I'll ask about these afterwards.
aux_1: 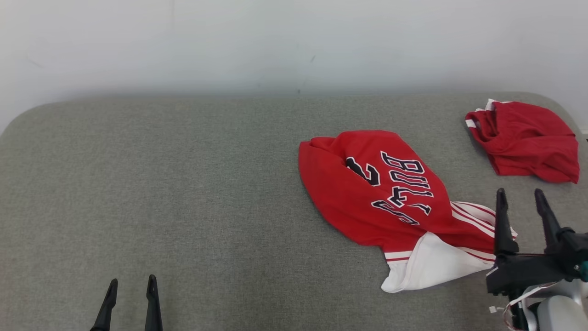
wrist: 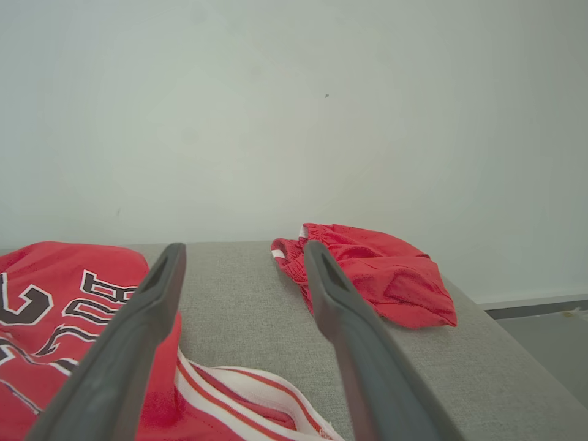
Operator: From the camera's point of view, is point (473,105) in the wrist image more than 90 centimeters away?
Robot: no
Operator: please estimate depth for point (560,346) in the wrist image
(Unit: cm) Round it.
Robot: 76 centimeters
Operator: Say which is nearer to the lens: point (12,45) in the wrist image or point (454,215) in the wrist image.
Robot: point (12,45) in the wrist image
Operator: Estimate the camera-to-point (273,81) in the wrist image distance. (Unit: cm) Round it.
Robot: 50 centimeters
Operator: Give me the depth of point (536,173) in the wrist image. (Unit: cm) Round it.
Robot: 67 centimeters
